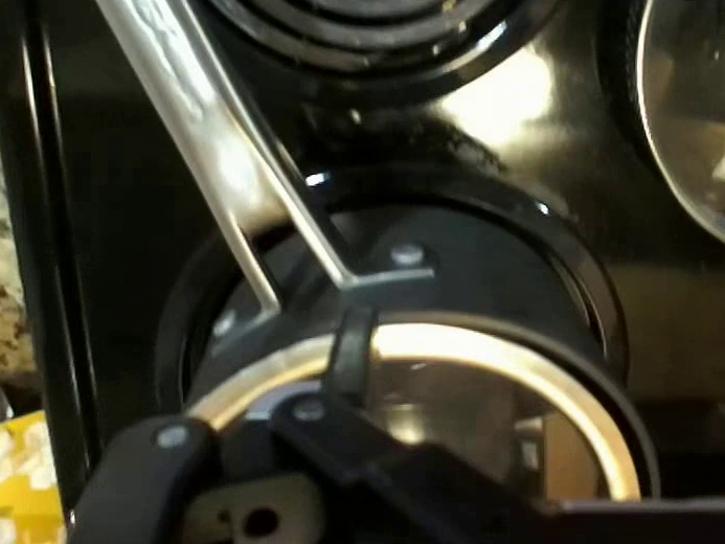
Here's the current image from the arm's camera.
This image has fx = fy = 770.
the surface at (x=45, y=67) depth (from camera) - 0.33 metres
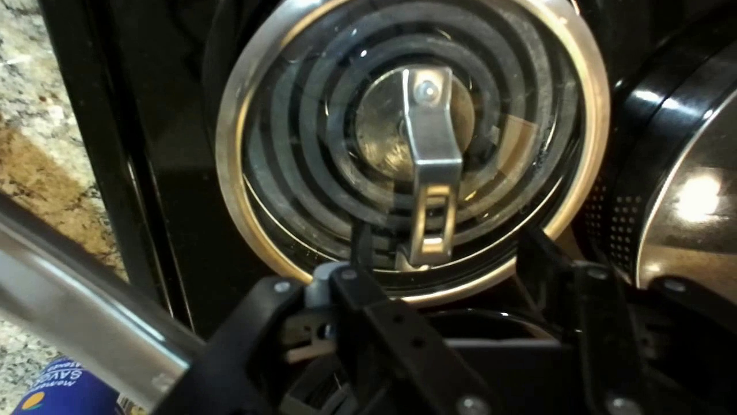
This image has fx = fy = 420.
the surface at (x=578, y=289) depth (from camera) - 0.12 metres
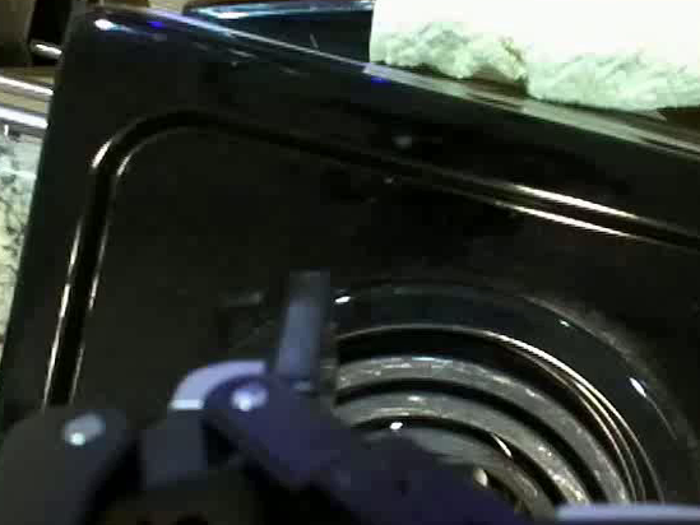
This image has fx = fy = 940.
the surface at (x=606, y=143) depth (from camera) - 0.28 metres
